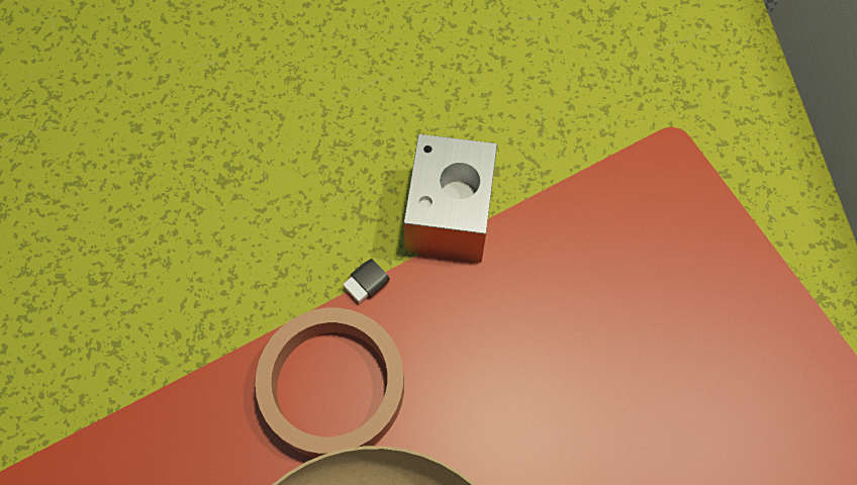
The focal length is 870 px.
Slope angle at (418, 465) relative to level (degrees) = 74
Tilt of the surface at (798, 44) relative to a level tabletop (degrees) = 90
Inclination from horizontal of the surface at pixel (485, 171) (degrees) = 1
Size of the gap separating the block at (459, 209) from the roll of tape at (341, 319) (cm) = 6.1
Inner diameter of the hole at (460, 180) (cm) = 2.8
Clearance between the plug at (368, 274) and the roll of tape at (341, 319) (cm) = 1.2
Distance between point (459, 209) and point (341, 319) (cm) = 10.8
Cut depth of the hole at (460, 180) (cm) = 2.9
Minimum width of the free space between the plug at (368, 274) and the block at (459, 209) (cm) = 2.3
